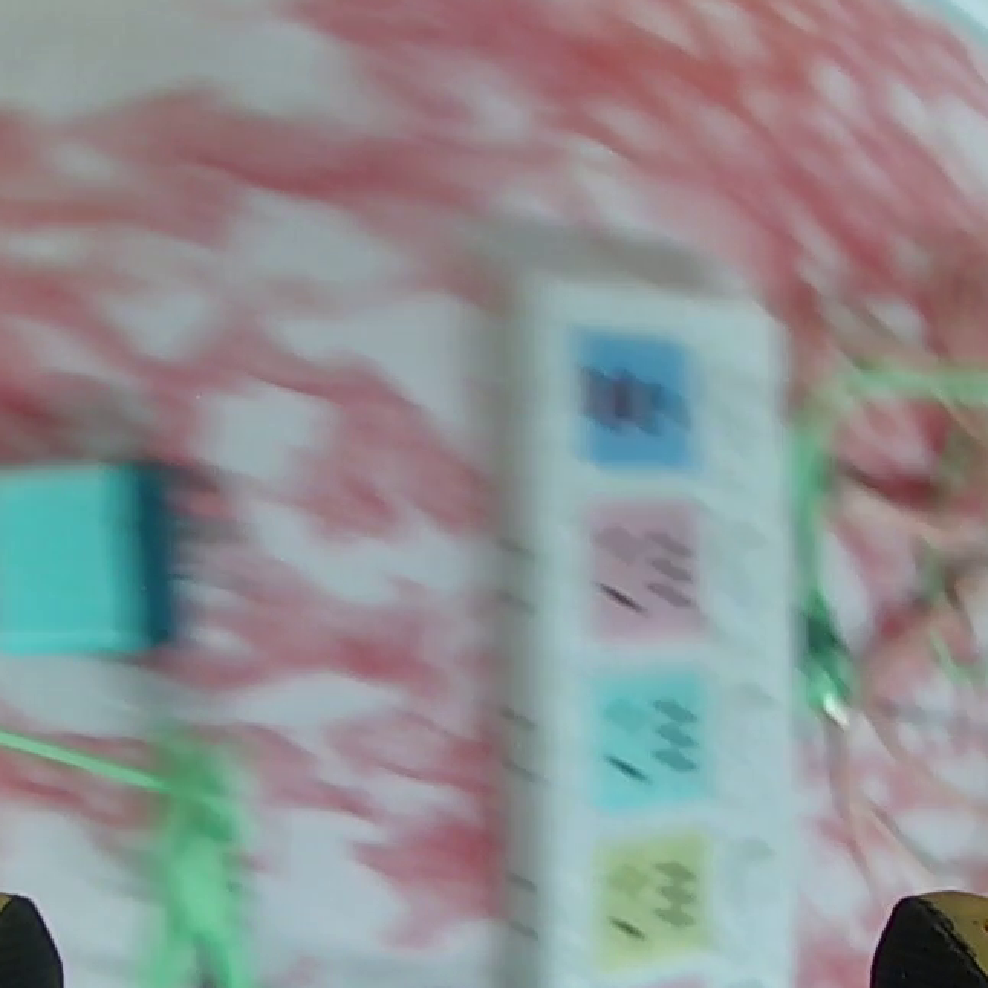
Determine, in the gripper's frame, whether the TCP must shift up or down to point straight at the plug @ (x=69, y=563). down
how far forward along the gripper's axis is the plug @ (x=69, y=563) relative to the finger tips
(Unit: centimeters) 11.3 cm
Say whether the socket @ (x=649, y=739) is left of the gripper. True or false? false
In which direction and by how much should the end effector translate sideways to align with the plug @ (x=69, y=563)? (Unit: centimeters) 7.1 cm to the left
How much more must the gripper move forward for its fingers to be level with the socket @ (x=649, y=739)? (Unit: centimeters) 12.2 cm
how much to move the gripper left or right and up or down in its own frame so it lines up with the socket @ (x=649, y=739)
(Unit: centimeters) 5.7 cm to the right / 9.0 cm down
